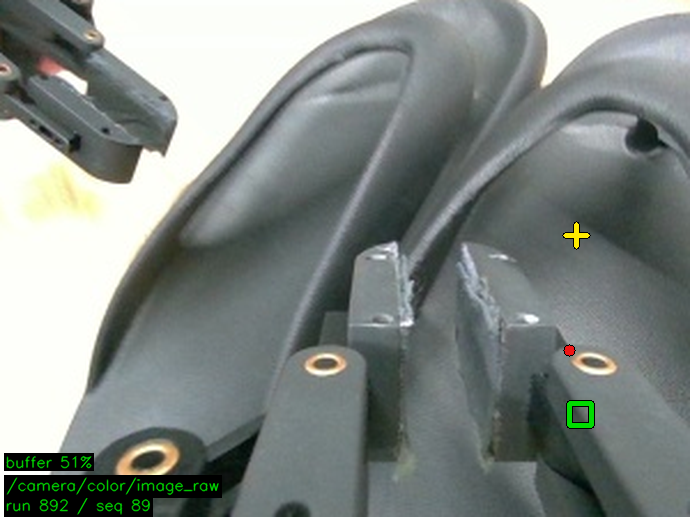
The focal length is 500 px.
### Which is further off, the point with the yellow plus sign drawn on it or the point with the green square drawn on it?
the point with the yellow plus sign drawn on it

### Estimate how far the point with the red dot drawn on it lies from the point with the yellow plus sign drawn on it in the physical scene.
around 10.3 centimetres

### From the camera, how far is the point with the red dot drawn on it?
around 7.3 centimetres

